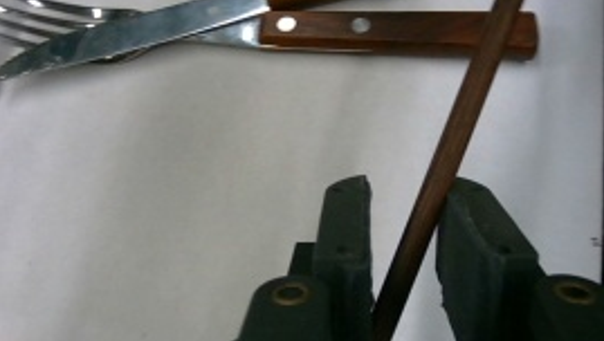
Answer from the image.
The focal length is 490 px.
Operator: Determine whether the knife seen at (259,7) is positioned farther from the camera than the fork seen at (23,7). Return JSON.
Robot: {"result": false}
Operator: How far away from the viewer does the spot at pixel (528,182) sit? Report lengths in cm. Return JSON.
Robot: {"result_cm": 15.4}
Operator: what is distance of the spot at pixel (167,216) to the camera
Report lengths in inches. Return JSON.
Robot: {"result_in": 6.9}
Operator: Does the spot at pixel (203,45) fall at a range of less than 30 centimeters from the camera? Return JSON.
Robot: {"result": true}
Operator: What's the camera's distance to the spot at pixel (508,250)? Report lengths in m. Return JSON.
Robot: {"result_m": 0.071}
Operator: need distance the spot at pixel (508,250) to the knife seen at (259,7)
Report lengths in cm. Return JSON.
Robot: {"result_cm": 14.1}
